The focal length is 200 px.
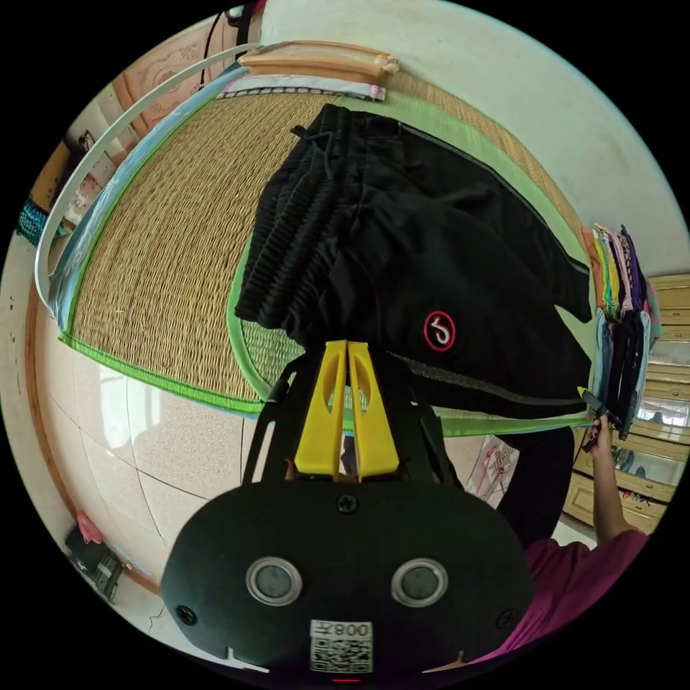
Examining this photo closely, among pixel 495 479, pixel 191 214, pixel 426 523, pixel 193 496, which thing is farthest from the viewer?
pixel 495 479

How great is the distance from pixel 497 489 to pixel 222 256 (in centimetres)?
252.6

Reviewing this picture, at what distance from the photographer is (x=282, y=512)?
0.142 feet

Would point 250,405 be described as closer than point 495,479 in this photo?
Yes

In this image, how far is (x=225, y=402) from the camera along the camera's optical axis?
23.7 centimetres

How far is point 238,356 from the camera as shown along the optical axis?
0.237 metres

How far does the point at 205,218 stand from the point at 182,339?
0.188 metres

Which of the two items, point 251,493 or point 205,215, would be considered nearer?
point 251,493

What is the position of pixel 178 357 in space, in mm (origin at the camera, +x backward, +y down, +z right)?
(-220, 10, -237)

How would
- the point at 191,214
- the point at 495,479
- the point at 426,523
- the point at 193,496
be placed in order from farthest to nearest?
the point at 495,479
the point at 193,496
the point at 191,214
the point at 426,523

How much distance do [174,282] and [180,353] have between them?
0.347ft

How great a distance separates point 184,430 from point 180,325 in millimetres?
1052

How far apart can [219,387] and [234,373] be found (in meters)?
0.031

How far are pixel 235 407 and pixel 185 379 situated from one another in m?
0.085

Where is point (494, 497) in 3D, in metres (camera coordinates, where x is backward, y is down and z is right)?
(-1.377, 1.495, 1.493)

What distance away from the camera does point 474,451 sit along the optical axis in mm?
1229

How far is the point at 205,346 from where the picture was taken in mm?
232

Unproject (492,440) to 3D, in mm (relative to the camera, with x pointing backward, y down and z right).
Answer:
(-1265, 718, 1154)

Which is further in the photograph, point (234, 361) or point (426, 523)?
point (234, 361)

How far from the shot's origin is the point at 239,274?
23.9 centimetres

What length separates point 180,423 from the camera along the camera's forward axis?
2.759 feet

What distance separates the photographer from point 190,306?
0.224 metres

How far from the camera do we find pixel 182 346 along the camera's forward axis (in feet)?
0.729
